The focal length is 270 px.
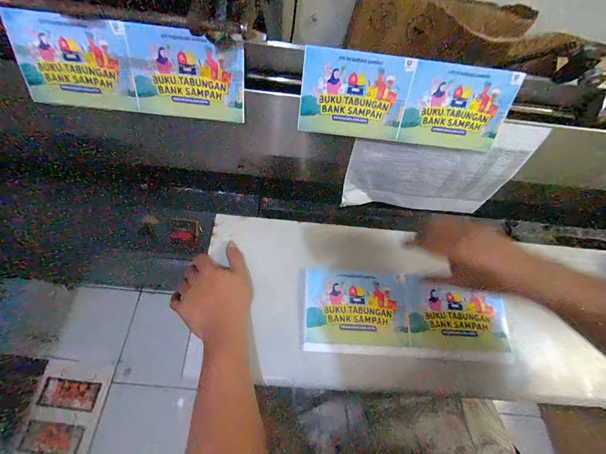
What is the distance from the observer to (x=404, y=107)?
399 mm

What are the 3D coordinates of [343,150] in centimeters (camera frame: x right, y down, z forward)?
(6.8, -13.0, 45.7)

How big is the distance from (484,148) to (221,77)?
41.6 cm

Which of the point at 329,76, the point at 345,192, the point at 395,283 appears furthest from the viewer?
the point at 345,192

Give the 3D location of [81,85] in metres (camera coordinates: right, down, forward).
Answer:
(-0.314, -0.199, 0.379)

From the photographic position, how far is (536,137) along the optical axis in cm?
42.4

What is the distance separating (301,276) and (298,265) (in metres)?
0.019

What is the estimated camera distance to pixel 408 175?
49.0 centimetres

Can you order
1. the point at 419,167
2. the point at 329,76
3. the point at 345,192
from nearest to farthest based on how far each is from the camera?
the point at 329,76, the point at 419,167, the point at 345,192

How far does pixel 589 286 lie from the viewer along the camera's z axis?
48.3 cm

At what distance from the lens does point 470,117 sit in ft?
1.335

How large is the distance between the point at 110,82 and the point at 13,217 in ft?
0.817

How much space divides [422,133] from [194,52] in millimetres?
347

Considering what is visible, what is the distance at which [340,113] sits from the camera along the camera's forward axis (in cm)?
40.2

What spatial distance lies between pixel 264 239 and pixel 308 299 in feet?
0.399

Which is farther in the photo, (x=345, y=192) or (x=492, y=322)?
(x=345, y=192)

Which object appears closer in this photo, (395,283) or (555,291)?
(395,283)

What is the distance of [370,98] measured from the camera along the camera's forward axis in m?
0.392

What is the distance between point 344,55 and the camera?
1.204 ft

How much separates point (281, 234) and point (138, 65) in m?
0.313

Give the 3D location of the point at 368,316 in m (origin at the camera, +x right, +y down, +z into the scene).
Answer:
(0.096, 0.133, 0.396)

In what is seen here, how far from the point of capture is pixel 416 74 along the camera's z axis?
37.9 cm

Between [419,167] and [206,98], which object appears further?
[419,167]
